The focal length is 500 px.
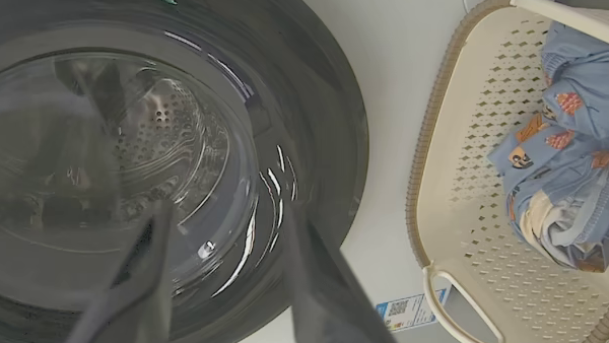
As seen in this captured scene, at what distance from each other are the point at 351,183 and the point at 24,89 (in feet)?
0.989

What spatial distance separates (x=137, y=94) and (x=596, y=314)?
18.61 inches

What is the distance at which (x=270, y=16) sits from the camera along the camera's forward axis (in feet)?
1.181

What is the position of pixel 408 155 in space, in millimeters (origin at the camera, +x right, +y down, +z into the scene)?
(106, -16, 552)

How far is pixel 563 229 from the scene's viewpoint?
457 millimetres

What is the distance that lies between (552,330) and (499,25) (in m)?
0.279

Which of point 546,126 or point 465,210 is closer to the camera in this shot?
point 546,126

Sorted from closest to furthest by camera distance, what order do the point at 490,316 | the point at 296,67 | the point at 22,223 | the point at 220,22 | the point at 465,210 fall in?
the point at 220,22 → the point at 296,67 → the point at 22,223 → the point at 490,316 → the point at 465,210

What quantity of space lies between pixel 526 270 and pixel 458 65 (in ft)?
0.753

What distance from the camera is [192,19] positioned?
348mm

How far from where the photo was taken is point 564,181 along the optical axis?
46.7 cm

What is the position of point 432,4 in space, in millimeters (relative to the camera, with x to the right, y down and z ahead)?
(110, -148, 466)

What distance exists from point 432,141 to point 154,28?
31.1 cm

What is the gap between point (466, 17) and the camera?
45.5 centimetres

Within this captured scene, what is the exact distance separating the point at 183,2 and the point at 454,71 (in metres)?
0.274

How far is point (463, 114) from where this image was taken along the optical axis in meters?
0.528

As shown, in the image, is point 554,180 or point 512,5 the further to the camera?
point 554,180

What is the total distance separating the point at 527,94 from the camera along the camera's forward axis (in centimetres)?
53.5

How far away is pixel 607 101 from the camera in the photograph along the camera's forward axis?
40.1cm

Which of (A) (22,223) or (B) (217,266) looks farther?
(B) (217,266)

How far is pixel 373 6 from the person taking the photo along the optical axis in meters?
0.443

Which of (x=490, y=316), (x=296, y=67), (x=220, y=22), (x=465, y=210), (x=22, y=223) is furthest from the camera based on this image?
(x=465, y=210)

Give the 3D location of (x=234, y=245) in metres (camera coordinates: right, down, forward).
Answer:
(-0.077, 0.080, 0.532)
